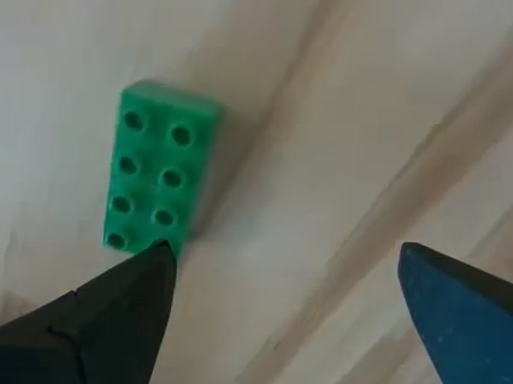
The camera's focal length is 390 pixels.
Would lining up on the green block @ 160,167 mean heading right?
No.
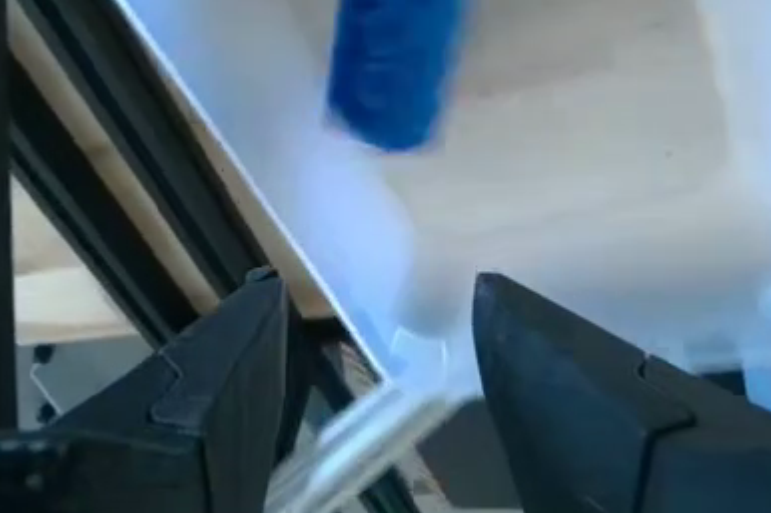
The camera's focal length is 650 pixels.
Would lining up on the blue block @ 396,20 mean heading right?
Yes.
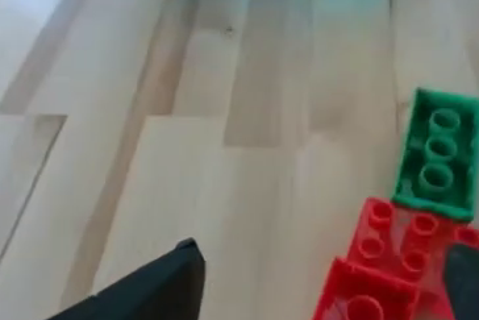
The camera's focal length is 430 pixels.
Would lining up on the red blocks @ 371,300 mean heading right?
Yes.
